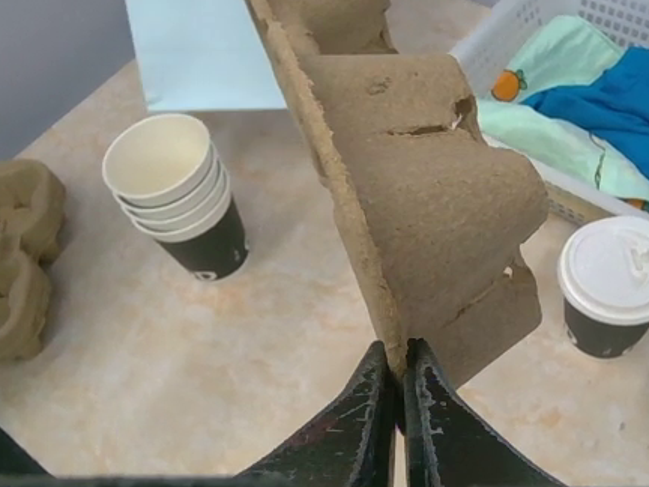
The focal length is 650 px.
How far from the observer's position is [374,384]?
110 mm

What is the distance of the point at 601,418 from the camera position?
0.505m

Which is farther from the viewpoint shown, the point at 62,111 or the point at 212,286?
the point at 62,111

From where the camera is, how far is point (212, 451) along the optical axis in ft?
1.869

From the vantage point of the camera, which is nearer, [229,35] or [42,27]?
[229,35]

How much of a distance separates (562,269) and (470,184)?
364mm

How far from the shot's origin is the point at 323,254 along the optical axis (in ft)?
2.150

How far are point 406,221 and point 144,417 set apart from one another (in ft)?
1.735

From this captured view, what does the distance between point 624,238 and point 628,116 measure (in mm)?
157

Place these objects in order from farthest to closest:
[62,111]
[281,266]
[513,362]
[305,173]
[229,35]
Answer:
[62,111], [305,173], [281,266], [229,35], [513,362]

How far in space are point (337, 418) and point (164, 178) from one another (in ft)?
1.675

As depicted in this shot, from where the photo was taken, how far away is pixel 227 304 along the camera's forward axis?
649mm

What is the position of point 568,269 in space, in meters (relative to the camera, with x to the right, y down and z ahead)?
(0.181, 0.019, 0.463)

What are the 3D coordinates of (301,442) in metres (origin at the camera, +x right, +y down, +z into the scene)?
(-0.003, 0.027, 0.088)

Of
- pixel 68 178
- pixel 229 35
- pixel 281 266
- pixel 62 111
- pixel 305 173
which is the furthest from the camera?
pixel 62 111

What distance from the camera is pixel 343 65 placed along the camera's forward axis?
15.9 cm

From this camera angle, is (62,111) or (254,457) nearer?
(254,457)

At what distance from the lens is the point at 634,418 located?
499mm

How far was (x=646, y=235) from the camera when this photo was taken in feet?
1.487

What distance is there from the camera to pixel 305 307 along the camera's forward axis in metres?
0.628

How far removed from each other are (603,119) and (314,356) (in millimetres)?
337

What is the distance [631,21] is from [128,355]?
0.607 meters

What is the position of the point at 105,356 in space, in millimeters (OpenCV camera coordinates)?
(-203, 108, 646)
